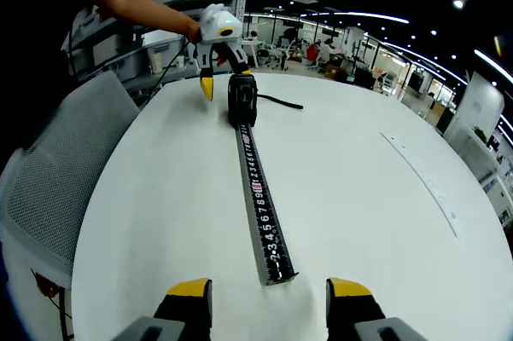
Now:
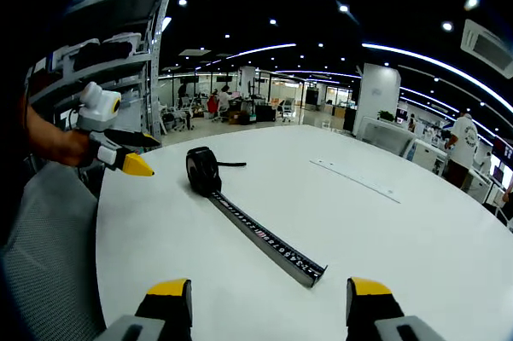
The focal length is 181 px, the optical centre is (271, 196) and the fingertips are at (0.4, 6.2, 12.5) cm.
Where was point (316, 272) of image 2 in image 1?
[282, 271]
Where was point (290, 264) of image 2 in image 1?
[259, 243]
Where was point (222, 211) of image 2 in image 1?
[238, 148]
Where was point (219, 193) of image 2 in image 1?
[249, 128]
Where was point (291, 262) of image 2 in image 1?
[262, 241]
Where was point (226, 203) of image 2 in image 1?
[248, 139]
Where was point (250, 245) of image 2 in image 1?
[238, 197]
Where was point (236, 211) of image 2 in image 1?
[250, 151]
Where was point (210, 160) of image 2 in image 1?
[246, 88]
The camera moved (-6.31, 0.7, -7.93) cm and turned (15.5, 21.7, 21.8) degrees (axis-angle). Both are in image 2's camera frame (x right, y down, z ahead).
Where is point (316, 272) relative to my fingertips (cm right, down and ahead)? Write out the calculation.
Same point in image 1: (282, 271)
Lens distortion: small
Corrected for the turn = (282, 271) rotated by (-15.5, -21.7, -21.8) degrees = (253, 341)
Shift in y = 341 - 272 = 69 px
Pixels from centre = 341 - 196 = 145 px
Depth = (focal length * move down - pixels from centre * move ahead) / shift = (181 * 0.7 - 145 * (-7.93)) / 69 = (126.7 - (-1149.85)) / 69 = 1276.55 / 69 = 18.5 cm
Right of the camera ~ 5.0 cm
Down from the camera ~ 8.6 cm
Offset = (right, down, depth) - fingertips = (5.0, 8.6, 18.5) - (0.4, 6.2, 12.5) = (4.6, 2.4, 6.0) cm
Between the fingers? no
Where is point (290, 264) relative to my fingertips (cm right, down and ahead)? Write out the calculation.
Same point in image 1: (259, 243)
Lens distortion: small
Corrected for the turn = (259, 243) rotated by (-15.5, -21.7, -21.8) degrees = (214, 323)
Shift in x = 214 - 290 = -76 px
Pixels from centre = 214 - 271 = -57 px
Depth = (focal length * move right - pixels from centre * move ahead) / shift = (181 * (-6.31) - (-57) * (-7.93)) / (-76) = (-1142.11 - 452.01) / (-76) = -1594.12 / (-76) = 21.0 cm
Right of the camera ~ 2.3 cm
Down from the camera ~ 8.4 cm
Offset = (right, down, depth) - fingertips = (2.3, 8.4, 21.0) - (0.4, 6.2, 12.5) = (1.9, 2.2, 8.5) cm
Between the fingers? no
